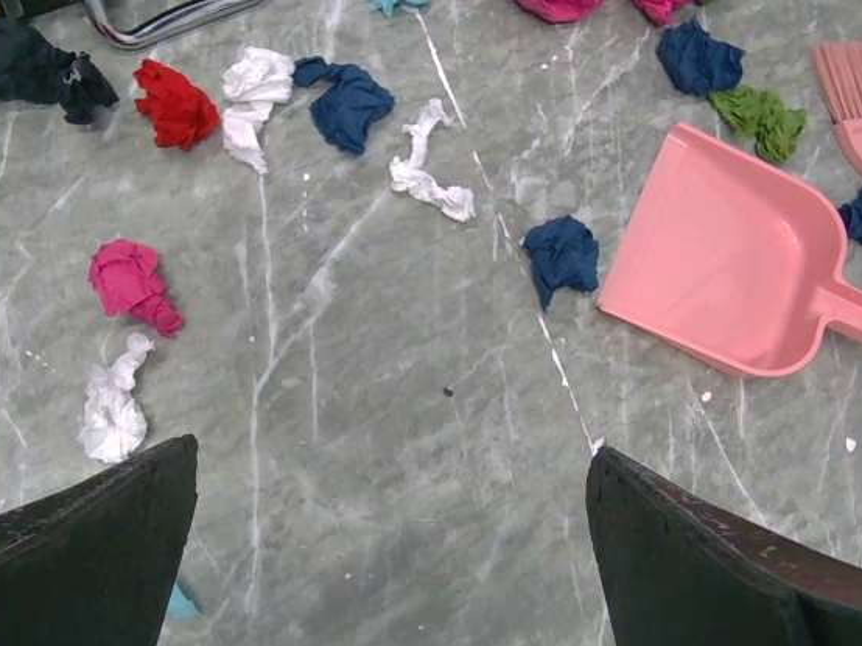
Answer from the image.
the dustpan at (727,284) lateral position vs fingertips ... right: 198 mm
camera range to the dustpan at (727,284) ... 418 mm
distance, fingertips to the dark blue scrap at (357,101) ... 271 mm
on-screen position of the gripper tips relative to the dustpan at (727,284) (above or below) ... below
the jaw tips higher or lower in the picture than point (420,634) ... higher
